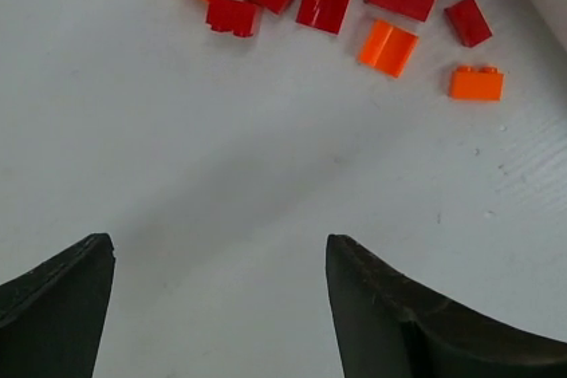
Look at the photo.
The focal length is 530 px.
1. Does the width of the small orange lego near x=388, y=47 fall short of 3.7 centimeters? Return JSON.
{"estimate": true}
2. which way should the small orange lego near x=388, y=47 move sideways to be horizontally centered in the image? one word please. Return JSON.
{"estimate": "left"}
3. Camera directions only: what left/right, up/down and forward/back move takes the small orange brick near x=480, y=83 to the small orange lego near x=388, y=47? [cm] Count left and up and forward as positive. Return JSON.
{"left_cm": 3.1, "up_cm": 1.3, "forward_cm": 0.3}
